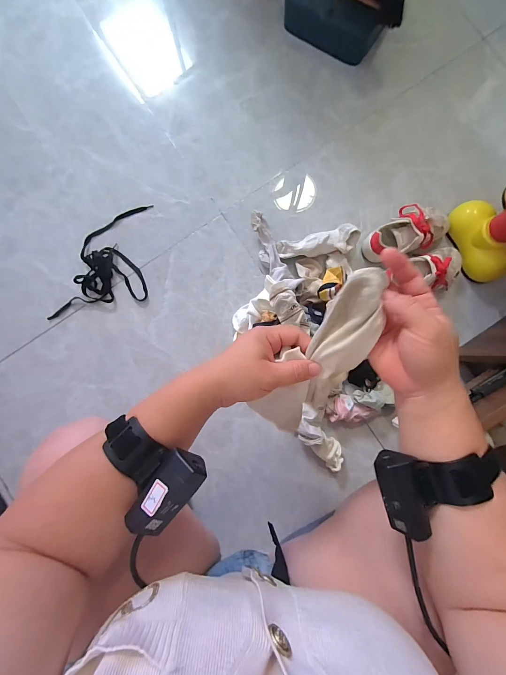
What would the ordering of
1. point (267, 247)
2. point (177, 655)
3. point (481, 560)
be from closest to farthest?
point (177, 655) < point (481, 560) < point (267, 247)

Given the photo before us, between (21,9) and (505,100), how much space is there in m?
1.302

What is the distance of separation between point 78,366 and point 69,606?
1.978 ft

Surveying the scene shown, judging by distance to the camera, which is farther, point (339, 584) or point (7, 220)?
point (7, 220)

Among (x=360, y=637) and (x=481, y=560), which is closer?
(x=360, y=637)

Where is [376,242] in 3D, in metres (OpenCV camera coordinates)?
(0.279, -0.214, 0.641)

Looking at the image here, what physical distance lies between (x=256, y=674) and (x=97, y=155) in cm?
96.4

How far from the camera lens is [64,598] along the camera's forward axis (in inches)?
7.84

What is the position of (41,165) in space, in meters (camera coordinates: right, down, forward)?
(-0.561, -0.454, 0.749)

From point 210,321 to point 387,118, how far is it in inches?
27.25

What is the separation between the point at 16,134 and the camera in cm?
73.8

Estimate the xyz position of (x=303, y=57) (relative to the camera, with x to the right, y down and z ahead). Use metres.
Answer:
(0.136, -0.749, 0.757)

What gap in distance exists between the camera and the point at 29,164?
29.53 inches

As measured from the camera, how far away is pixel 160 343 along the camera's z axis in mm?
700

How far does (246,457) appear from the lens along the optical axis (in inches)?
26.75

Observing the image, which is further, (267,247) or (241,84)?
(241,84)

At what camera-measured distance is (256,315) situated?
25.09 inches

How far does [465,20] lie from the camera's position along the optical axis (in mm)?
748

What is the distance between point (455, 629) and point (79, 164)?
3.459 ft

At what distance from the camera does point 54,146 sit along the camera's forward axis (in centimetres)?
73.8

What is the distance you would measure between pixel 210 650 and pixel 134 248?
73.5 centimetres

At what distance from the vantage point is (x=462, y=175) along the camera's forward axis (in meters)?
0.719

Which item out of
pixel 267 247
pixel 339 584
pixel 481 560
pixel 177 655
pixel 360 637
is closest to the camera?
pixel 177 655
